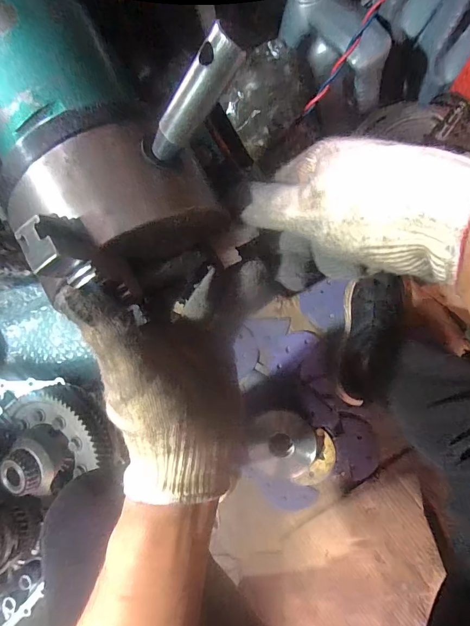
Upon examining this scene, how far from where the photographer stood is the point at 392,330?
603mm

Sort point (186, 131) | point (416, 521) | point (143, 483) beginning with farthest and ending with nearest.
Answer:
point (416, 521)
point (143, 483)
point (186, 131)

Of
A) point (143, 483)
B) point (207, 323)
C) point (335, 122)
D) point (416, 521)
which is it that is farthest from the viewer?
point (416, 521)

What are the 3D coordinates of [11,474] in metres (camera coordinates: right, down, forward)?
(-0.342, 0.248, 0.584)

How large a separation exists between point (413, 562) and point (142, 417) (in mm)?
664

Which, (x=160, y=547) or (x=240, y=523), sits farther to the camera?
(x=240, y=523)

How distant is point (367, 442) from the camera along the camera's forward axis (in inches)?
27.65

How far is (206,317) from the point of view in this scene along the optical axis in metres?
0.277

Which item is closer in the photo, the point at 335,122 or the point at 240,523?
the point at 335,122

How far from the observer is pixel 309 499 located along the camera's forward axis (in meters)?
0.725

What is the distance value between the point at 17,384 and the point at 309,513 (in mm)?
598

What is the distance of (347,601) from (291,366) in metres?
0.424

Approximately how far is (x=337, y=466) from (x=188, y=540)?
55.2cm

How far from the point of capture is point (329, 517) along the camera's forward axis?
2.334 feet

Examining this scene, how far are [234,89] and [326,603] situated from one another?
89.6 cm

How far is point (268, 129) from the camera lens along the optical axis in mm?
585

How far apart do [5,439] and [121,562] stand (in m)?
0.532

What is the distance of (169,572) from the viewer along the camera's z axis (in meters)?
0.227

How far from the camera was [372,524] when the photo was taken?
2.241ft

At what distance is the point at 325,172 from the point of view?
203 millimetres

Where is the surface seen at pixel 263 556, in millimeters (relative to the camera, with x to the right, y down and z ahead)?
(55, 472, 739)

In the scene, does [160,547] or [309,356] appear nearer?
[160,547]

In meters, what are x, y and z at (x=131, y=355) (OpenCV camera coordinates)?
(-0.055, 0.022, 0.201)
